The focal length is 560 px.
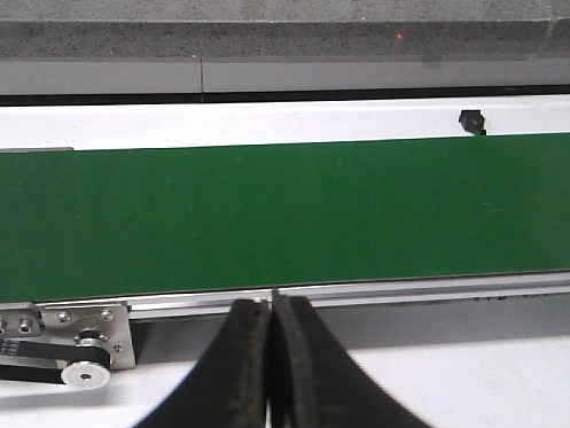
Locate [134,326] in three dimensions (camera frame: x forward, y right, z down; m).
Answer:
(0.391, -0.105, 0.078)

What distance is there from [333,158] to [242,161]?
0.236ft

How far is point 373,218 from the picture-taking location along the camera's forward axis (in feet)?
1.30

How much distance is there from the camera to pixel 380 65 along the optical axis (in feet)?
2.07

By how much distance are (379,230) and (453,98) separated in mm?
335

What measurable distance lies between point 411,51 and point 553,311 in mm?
310

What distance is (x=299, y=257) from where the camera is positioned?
0.37 metres

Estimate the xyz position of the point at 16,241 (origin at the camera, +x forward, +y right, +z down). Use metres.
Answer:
(0.365, -0.175, 0.018)

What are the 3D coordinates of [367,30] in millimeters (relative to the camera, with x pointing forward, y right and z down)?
(585, 85, -190)

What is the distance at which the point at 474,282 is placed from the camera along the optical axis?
36.5 cm

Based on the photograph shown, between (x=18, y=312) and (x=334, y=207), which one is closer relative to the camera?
(x=18, y=312)

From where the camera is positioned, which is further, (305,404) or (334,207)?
(334,207)

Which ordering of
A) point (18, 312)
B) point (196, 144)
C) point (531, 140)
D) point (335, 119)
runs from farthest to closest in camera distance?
point (335, 119)
point (196, 144)
point (531, 140)
point (18, 312)

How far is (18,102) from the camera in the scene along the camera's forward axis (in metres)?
0.61

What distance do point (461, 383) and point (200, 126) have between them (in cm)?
35.9

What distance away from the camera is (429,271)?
36.4 centimetres

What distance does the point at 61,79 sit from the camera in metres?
0.60

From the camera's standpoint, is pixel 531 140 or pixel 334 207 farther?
pixel 531 140

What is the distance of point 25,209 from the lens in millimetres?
387

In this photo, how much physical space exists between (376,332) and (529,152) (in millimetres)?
196

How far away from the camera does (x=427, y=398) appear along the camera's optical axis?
1.233 ft

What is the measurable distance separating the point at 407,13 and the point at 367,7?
0.04m

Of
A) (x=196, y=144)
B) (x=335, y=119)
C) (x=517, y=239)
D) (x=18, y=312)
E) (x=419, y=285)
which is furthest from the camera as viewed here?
(x=335, y=119)
